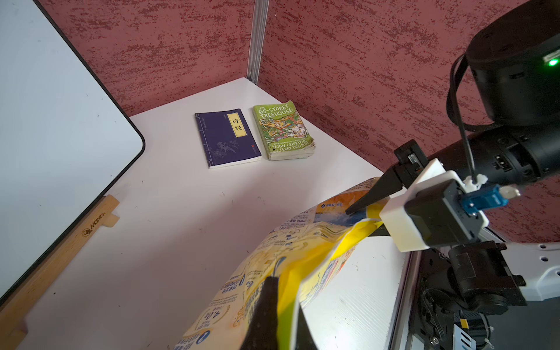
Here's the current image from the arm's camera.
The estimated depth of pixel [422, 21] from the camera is 445 millimetres.
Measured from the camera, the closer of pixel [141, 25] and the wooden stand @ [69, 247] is the wooden stand @ [69, 247].
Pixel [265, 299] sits 77 millimetres from the camera.
